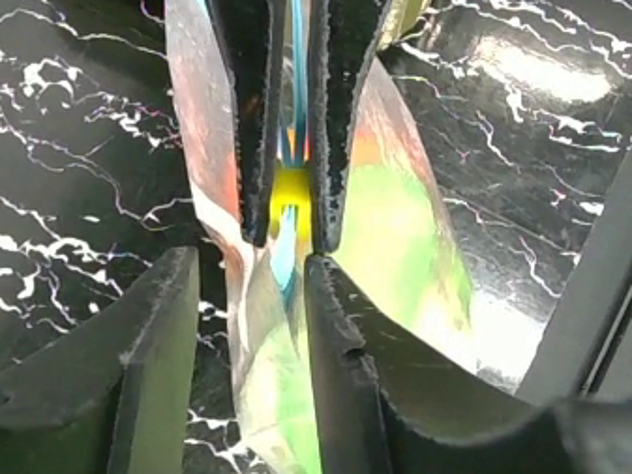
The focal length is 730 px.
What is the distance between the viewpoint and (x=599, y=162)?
0.484m

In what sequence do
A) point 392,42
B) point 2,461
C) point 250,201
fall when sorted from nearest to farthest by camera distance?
1. point 2,461
2. point 250,201
3. point 392,42

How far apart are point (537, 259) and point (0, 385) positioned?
1.417 feet

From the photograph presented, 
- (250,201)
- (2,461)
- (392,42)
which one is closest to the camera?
(2,461)

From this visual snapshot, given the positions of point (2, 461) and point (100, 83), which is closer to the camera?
point (2, 461)

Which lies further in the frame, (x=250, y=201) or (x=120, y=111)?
(x=120, y=111)

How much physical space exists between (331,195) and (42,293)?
15.31 inches

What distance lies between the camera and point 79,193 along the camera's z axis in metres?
0.488

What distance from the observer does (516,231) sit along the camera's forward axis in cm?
47.8

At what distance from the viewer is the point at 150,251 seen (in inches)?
18.92

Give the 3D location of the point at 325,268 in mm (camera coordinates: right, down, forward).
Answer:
(2, 6, 138)

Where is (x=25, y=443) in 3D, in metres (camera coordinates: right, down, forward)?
(-0.021, 0.015, 0.052)

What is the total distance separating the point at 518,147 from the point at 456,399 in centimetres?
42.8

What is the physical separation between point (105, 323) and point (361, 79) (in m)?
0.058

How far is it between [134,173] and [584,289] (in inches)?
11.85

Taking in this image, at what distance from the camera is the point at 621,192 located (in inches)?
19.02

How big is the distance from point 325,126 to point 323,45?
0.016m

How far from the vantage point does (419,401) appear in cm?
8.1

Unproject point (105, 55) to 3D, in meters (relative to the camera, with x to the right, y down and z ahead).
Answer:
(-0.150, -0.130, 0.504)

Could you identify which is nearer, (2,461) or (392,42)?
(2,461)

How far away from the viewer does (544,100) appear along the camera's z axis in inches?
19.33

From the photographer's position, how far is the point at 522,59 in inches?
19.53

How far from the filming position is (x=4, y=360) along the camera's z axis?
0.471m
